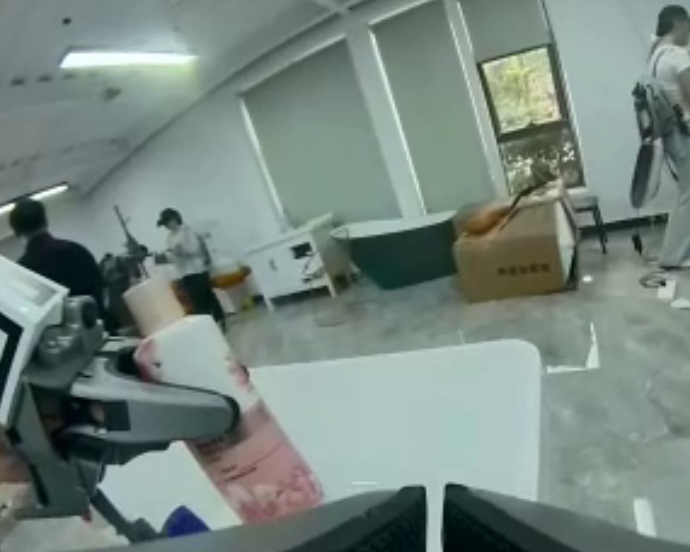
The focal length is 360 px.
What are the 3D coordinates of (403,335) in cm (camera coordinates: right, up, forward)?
(40.6, -42.5, 255.0)

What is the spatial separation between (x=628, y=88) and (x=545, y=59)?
854 mm

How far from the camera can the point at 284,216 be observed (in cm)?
455.0

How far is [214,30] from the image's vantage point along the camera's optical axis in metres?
3.235

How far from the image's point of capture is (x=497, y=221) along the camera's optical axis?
2.605 m

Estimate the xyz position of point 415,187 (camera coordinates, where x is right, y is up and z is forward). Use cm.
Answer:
(72.5, 95.3, 379.3)

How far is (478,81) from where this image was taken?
320.9cm

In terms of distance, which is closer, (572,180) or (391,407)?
(391,407)

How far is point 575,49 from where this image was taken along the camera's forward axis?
267.1 cm

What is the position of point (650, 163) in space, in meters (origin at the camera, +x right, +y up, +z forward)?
(1.913, 0.781, 1.775)

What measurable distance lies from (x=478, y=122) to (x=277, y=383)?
321.4cm

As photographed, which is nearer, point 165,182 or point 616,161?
point 616,161

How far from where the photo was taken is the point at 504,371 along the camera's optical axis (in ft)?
2.814

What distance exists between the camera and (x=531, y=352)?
0.845 metres

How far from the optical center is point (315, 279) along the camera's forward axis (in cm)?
411.9

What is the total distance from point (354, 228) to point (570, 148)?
2.368 metres

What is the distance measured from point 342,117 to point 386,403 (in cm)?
348.9

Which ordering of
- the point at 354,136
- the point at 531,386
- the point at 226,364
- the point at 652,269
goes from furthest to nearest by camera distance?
the point at 354,136, the point at 652,269, the point at 531,386, the point at 226,364

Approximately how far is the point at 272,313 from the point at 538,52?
13.349 feet

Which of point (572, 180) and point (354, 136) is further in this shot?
point (354, 136)

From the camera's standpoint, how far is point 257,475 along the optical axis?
24.0cm

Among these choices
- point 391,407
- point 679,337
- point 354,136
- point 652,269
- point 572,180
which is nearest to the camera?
point 391,407

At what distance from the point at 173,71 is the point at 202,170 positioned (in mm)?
1308
